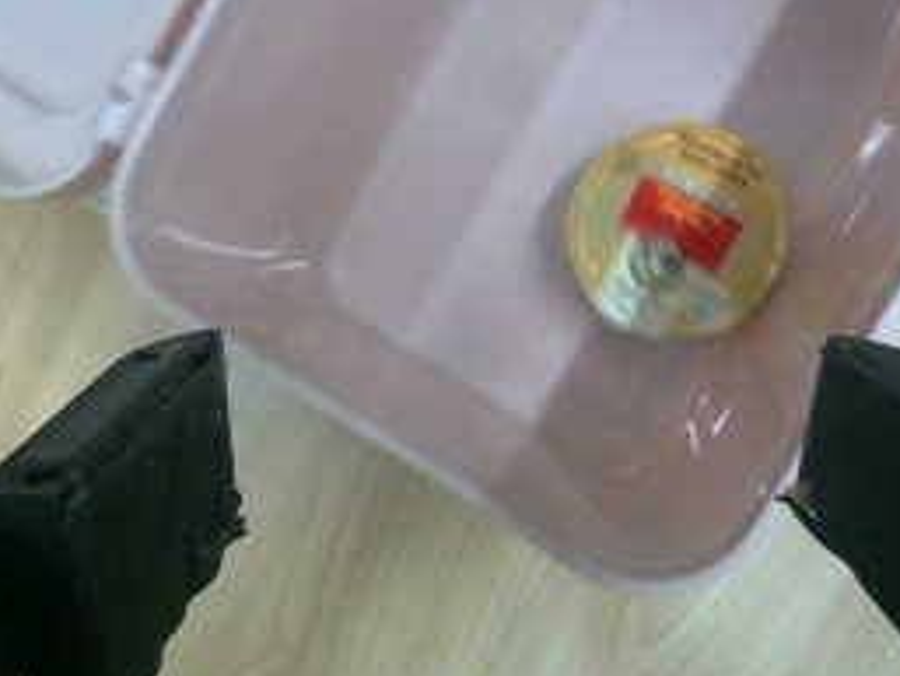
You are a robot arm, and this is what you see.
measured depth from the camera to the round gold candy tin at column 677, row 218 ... 254mm.
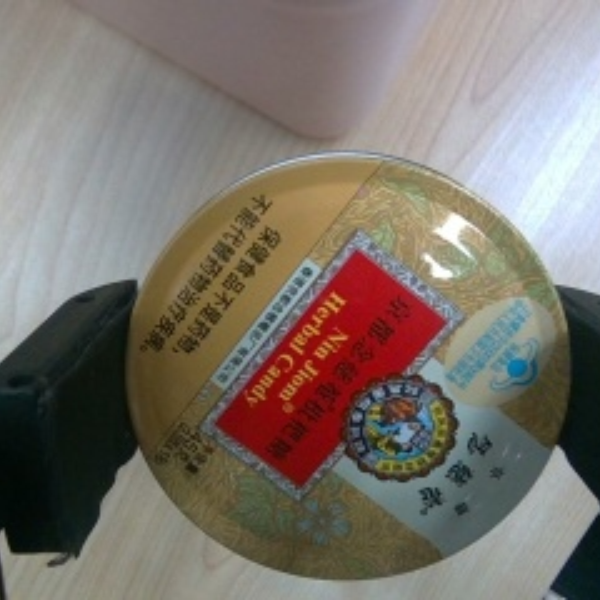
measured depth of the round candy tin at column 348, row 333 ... 80mm.
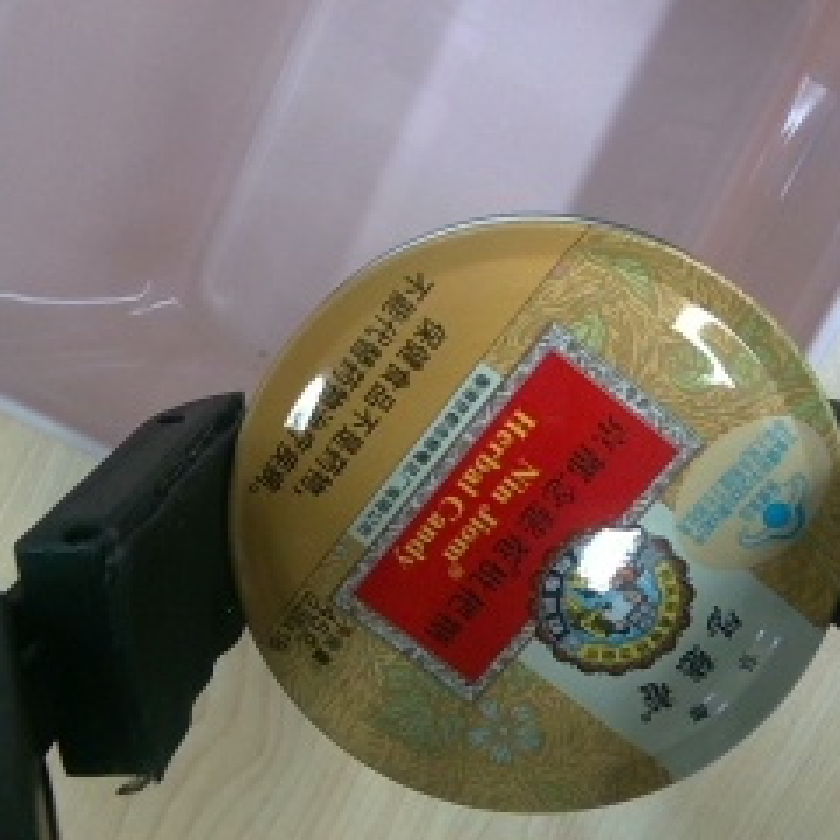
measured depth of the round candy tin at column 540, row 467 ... 81mm.
